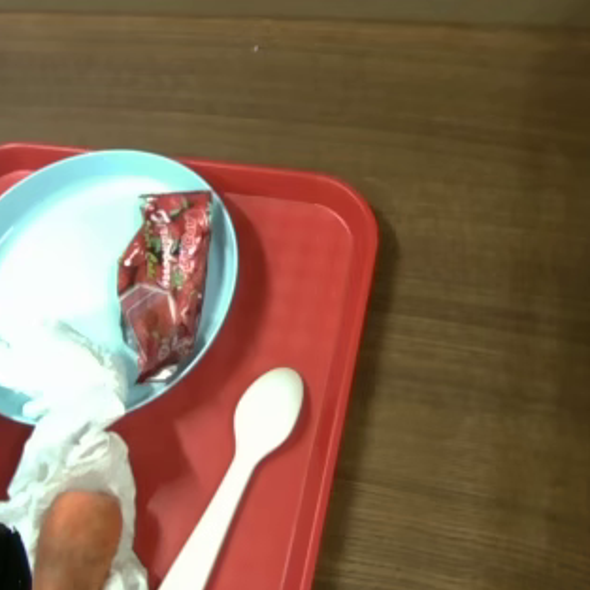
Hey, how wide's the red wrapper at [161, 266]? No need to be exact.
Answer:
Approx. 5 cm.
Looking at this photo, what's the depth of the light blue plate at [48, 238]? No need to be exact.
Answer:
Approx. 40 cm.
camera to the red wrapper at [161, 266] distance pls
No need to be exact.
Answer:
Approx. 36 cm.
